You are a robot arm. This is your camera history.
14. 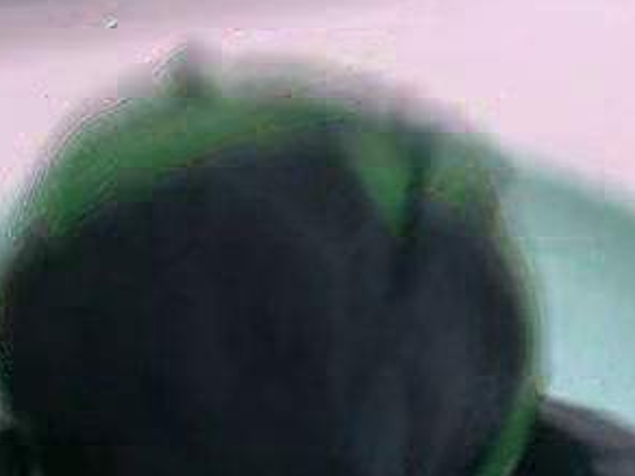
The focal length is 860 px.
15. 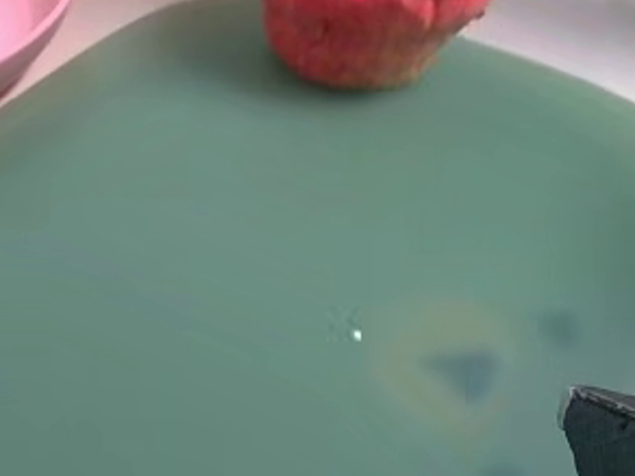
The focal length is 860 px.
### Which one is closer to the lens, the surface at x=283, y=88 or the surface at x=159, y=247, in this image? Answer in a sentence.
The surface at x=283, y=88 and the surface at x=159, y=247 differ in depth, and the closer of them is the surface at x=159, y=247.

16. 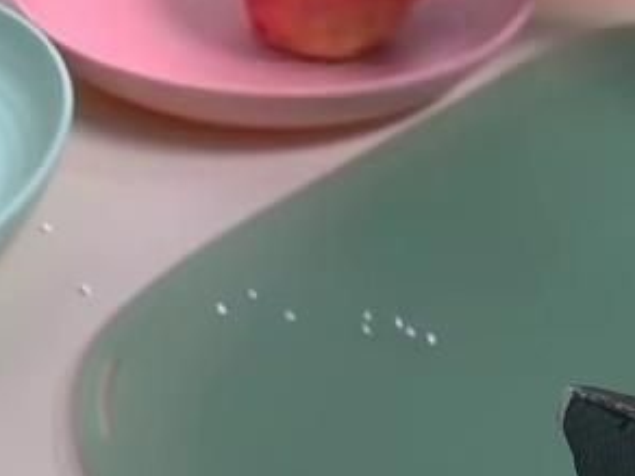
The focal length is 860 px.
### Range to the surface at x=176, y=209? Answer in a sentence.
The surface at x=176, y=209 has a depth from the camera of 25.2 centimeters.

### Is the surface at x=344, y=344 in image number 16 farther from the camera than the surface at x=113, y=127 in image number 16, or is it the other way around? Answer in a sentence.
Ranking the surface at x=344, y=344 in image number 16 and the surface at x=113, y=127 in image number 16 by depth, the farther comes out as the surface at x=113, y=127 in image number 16.

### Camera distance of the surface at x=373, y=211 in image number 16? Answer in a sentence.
In camera coordinates, the surface at x=373, y=211 in image number 16 has a depth of 25.7 centimeters.

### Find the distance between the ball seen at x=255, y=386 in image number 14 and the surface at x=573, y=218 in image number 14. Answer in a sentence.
The vector from the ball seen at x=255, y=386 in image number 14 to the surface at x=573, y=218 in image number 14 has a length of 14.5 centimeters.

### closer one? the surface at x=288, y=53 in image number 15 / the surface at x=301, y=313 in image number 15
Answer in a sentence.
Of the surface at x=288, y=53 in image number 15 and the surface at x=301, y=313 in image number 15, the lower depth value goes to the surface at x=301, y=313 in image number 15.

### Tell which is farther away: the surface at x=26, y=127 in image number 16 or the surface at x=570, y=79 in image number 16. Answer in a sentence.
Of the surface at x=26, y=127 in image number 16 and the surface at x=570, y=79 in image number 16, the one farther from the camera is the surface at x=570, y=79 in image number 16.

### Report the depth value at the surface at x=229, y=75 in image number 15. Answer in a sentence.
The estimated depth of the surface at x=229, y=75 in image number 15 from the camera is 29.7 centimeters.

